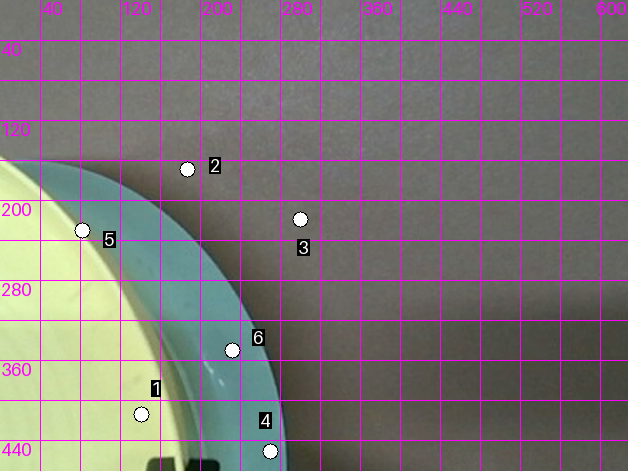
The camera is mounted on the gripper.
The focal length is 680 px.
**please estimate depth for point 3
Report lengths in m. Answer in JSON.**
{"answer_m": 0.192}

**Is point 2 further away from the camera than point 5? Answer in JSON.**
{"answer": true}

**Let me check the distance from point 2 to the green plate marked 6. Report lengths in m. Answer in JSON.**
{"answer_m": 0.056}

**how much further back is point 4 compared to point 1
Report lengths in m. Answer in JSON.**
{"answer_m": 0.028}

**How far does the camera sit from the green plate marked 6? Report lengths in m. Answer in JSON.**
{"answer_m": 0.195}

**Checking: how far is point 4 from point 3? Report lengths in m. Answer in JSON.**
{"answer_m": 0.068}

